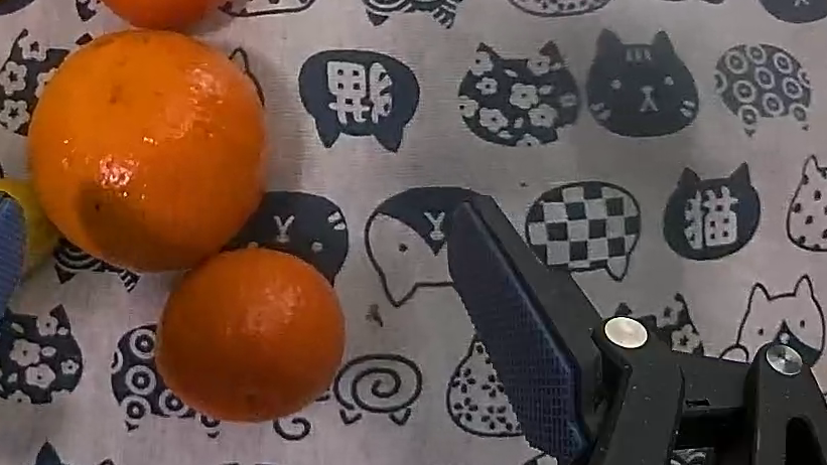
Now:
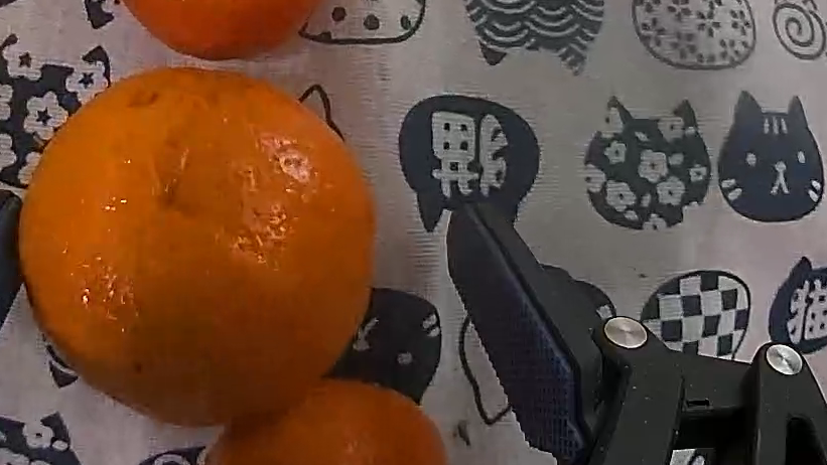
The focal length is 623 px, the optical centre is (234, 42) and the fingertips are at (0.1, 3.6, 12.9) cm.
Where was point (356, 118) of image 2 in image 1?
[265, 68]
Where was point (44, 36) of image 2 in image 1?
[47, 29]
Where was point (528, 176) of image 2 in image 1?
[410, 107]
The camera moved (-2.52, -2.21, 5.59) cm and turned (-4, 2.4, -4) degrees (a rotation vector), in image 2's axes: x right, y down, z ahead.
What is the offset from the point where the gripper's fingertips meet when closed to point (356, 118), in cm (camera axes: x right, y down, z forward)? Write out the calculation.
Match in image 1: (265, 68)
Lens distortion: small
Without the rotation = (265, 68) rotated by (4, -2.4, 4) degrees = (239, 26)
Disparity in x = 239 - 356 = -117 px
Pixels from centre = 239 - 234 = 5 px
Depth = (focal length × move right - pixels from centre × move ahead) / disparity = (623 × (-2.52) - 5 × 5.59) / (-117) = (-1569.96 - 27.95) / (-117) = -1597.91 / (-117) = 13.7 cm
Right of the camera = (x - centre x) × depth / focal length = (356 - 234) × 13.7 / 623 = 2.7 cm
Down from the camera = (y - centre y) × depth / focal length = (118 - 42) × 13.7 / 623 = 1.7 cm
From the fingertips = (right, down, depth) - fingertips = (2.7, 1.7, 13.7) - (0.1, 3.6, 12.9) = (2.6, -1.9, 0.8) cm
Is that point where the fingertips would close? maybe
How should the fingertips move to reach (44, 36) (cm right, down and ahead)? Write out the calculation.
Match in image 1: (47, 29)
Lens distortion: small
Without the rotation = (47, 29) rotated by (4, -2.4, 4) degrees = (20, -29)
Disparity in y = -29 - 36 = -65 px
Pixels from centre = -29 - 42 = -71 px
Depth = (focal length × move down - pixels from centre × move ahead) / disparity = (623 × (-2.21) - (-71) × 5.59) / (-65) = (-1376.83 - (-396.89)) / (-65) = -979.94 / (-65) = 15.1 cm
Right of the camera ≈ -4.8 cm
Down from the camera ≈ -0.1 cm
From the fingertips = (right, down, depth) - fingertips = (-4.8, -0.1, 15.1) - (0.1, 3.6, 12.9) = (-4.9, -3.7, 2.2) cm
Is that point where the fingertips would close? no
